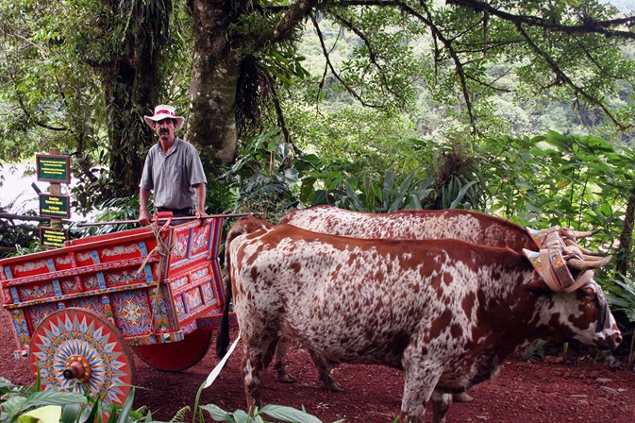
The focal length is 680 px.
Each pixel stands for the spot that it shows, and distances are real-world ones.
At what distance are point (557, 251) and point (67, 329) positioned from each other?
325 centimetres

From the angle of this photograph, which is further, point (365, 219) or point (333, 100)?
point (333, 100)

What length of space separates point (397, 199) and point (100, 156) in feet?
19.9

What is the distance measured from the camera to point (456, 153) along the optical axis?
7595 millimetres

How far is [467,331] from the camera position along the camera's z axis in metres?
4.07

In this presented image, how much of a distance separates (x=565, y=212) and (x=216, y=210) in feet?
13.0

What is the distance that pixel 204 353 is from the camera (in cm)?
565

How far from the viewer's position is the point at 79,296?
15.5 feet

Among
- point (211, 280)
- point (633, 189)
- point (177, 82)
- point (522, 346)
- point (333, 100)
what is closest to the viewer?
point (522, 346)

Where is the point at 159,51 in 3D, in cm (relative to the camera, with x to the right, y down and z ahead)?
(-237, -240, 1024)

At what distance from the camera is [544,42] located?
399 inches

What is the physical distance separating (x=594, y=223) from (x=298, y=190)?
11.5 feet

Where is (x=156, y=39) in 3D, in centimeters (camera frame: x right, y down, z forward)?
(-239, -255, 1008)

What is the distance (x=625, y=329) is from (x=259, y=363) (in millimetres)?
3849

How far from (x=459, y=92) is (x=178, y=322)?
8726 mm

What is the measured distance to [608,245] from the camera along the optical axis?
23.8 ft

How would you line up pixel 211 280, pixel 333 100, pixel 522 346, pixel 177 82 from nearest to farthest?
pixel 522 346 < pixel 211 280 < pixel 177 82 < pixel 333 100

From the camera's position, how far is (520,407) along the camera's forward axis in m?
5.26

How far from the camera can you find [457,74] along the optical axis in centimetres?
1155

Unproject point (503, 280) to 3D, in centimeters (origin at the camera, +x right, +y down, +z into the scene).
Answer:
(115, 43, 422)

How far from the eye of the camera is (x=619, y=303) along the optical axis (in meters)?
6.22

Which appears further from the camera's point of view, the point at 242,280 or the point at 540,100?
the point at 540,100

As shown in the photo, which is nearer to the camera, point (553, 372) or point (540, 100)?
point (553, 372)
